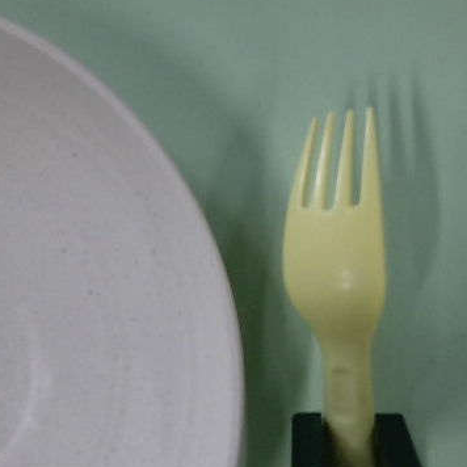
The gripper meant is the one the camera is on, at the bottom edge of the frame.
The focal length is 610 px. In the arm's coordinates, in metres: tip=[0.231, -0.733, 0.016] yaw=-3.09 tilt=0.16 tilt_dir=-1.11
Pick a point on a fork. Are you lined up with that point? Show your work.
Fork: at (333, 238)
Spot straight below the gripper: (348, 453)
Gap right in the picture ≈ -0.002 m
Gap up in the picture ≈ 0.056 m
Picture right, in the arm's axes = (cos(yaw), sin(yaw)) = (cos(-3.09), sin(-3.09)) = (-0.999, -0.052)
Picture up, in the arm's axes = (-sin(yaw), cos(yaw)) = (0.052, -0.999)
Move = gap right × picture right + gap up × picture up = -0.002 × (-0.999, -0.052) + 0.056 × (0.052, -0.999) = (0.005, -0.056) m
New position = tip + move = (0.231, -0.733) + (0.005, -0.056) = (0.236, -0.789) m
Length of the move = √(0.005² + (-0.056)²) = 0.056 m
Lined up (within 0.02 m)? 0.056 ≥ 0.02, so no
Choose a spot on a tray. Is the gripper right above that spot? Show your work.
Tray: at (235, 29)
Spot straight below the gripper: (348, 453)
Gap right in the picture ≈ -0.029 m
Gap up in the picture ≈ 0.117 m
Picture right, in the arm's axes = (cos(yaw), sin(yaw)) = (cos(-3.09), sin(-3.09)) = (-0.999, -0.052)
Picture up, in the arm's axes = (-sin(yaw), cos(yaw)) = (0.052, -0.999)
Move = gap right × picture right + gap up × picture up = -0.029 × (-0.999, -0.052) + 0.117 × (0.052, -0.999) = (0.035, -0.115) m
New position = tip + move = (0.231, -0.733) + (0.035, -0.115) = (0.266, -0.848) m
Length of the move = √(0.035² + (-0.115)²) = 0.120 m
Lined up (within 0.02 m)? 0.120 ≥ 0.02, so no
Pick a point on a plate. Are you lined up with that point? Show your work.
Plate: at (59, 329)
Spot straight below the gripper: (348, 453)
Gap right in the picture ≈ -0.084 m
Gap up in the picture ≈ 0.031 m
Picture right, in the arm's axes = (cos(yaw), sin(yaw)) = (cos(-3.09), sin(-3.09)) = (-0.999, -0.052)
Picture up, in the arm's axes = (-sin(yaw), cos(yaw)) = (0.052, -0.999)
Move = gap right × picture right + gap up × picture up = -0.084 × (-0.999, -0.052) + 0.031 × (0.052, -0.999) = (0.086, -0.027) m
New position = tip + move = (0.231, -0.733) + (0.086, -0.027) = (0.317, -0.760) m
Length of the move = √(0.086² + (-0.027)²) = 0.090 m
Lined up (within 0.02 m)? 0.090 ≥ 0.02, so no
